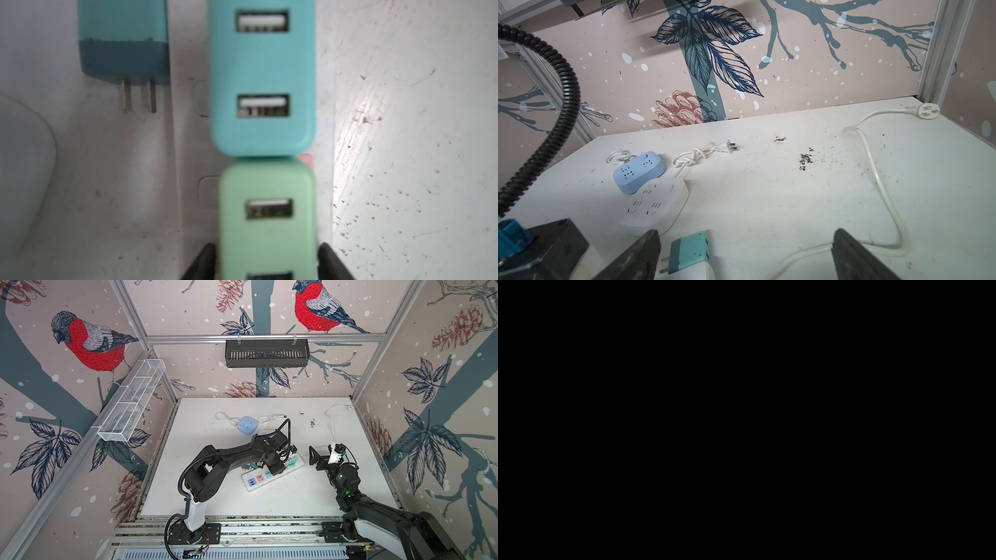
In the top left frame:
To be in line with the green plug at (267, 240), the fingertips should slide 1 millimetre right.
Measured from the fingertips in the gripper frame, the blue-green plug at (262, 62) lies 0 millimetres left, 83 millimetres up and 13 millimetres back.
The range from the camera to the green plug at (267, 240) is 50 millimetres.
